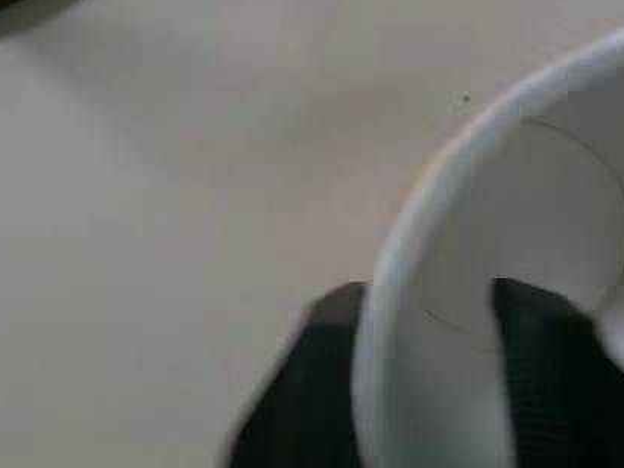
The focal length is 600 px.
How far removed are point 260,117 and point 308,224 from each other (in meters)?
0.03

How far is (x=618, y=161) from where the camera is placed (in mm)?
110

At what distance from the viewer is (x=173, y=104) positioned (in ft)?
0.49

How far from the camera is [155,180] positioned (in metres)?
0.14

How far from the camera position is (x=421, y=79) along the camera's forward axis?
0.16m

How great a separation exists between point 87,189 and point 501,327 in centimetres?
10.1

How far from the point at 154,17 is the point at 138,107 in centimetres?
2.4

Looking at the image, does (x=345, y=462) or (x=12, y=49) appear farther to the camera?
(x=12, y=49)

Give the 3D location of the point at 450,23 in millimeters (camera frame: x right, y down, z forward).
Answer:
(38, -58, 163)

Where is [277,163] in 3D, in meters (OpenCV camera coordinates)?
(-0.008, -0.017, 0.149)

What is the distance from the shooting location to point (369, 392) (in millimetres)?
71

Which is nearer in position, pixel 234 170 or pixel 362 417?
pixel 362 417

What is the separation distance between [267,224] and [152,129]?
35mm

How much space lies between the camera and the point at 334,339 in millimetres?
73

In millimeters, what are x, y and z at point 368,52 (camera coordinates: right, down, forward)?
(15, -48, 158)

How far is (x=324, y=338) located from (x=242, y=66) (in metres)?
0.10

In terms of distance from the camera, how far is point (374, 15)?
6.29 inches

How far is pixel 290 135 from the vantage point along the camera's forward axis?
15.1 centimetres

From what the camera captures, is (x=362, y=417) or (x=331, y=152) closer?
(x=362, y=417)

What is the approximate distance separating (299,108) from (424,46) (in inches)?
1.55

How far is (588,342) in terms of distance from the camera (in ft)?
0.23
